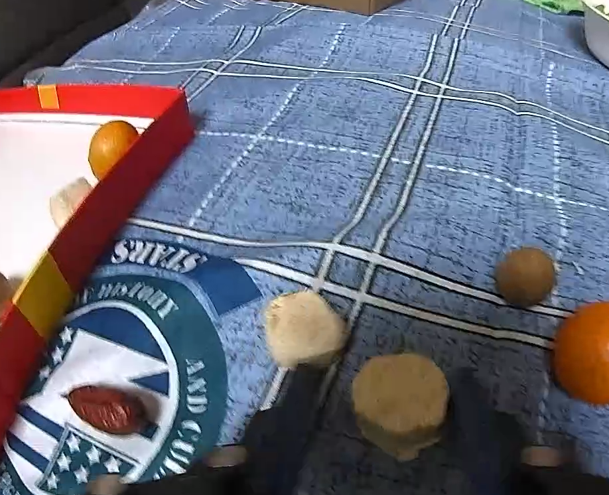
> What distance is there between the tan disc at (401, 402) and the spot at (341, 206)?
Close to 9.3 centimetres.
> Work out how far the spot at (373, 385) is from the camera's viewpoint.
About 10.8 centimetres from the camera.
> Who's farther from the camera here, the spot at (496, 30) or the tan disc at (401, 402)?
The spot at (496, 30) is the farther one.
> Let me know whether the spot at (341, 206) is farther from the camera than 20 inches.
No.
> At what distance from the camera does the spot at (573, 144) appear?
Around 19.1 centimetres.
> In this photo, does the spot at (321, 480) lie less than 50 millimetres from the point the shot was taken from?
No.
